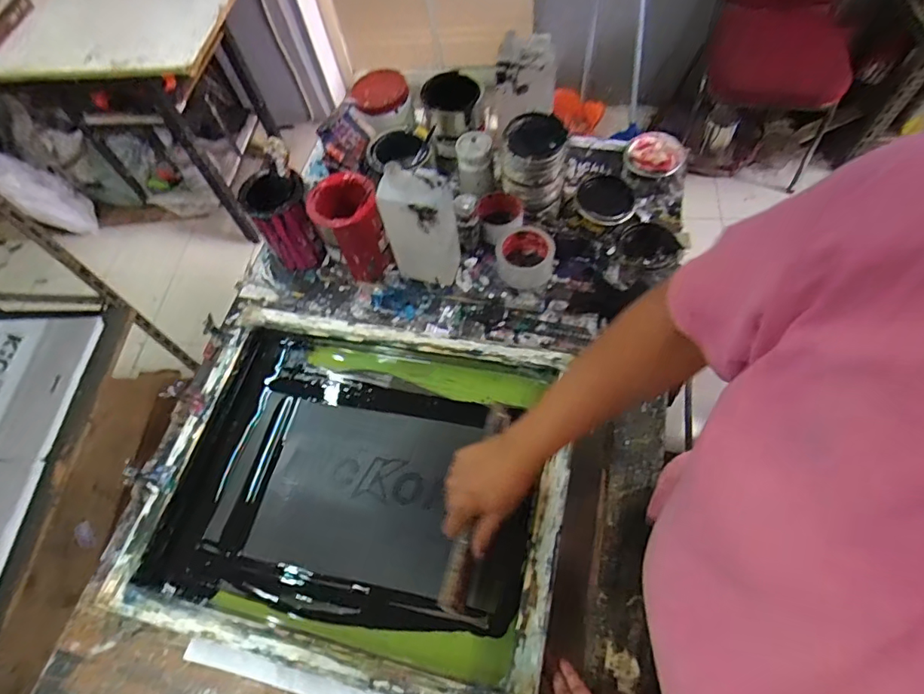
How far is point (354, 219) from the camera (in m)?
0.788
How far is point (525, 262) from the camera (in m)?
0.812
